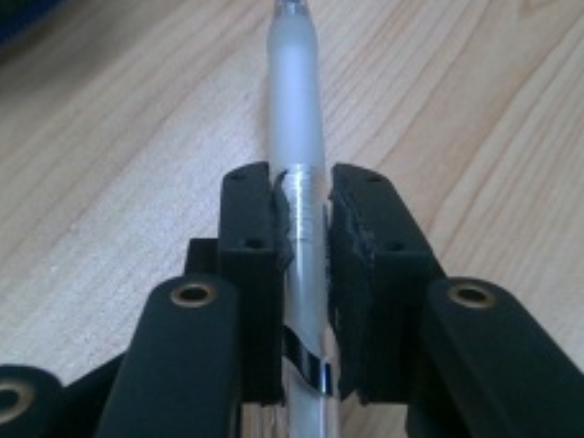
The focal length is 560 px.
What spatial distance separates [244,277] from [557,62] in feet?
0.40

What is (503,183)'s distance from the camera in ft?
0.45

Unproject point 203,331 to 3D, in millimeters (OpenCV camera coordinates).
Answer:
(-11, 14, 68)

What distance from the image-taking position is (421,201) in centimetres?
13.3

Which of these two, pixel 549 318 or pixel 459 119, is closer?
pixel 549 318

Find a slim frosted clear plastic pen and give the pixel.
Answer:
(295,106)

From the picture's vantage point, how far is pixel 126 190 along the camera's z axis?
0.412 feet

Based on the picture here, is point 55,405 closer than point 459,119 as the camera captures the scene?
Yes

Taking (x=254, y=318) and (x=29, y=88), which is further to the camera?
(x=29, y=88)

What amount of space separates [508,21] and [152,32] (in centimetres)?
10.0

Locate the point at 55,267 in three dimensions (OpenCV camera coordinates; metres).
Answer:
(-0.050, 0.010, 0.116)

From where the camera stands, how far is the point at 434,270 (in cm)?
8.1

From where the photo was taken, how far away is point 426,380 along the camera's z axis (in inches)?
3.07

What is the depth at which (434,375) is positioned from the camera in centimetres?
7.6

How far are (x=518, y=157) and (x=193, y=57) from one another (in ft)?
0.28

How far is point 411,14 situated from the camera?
0.521ft

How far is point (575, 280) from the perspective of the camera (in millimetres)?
128

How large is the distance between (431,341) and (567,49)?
0.12m
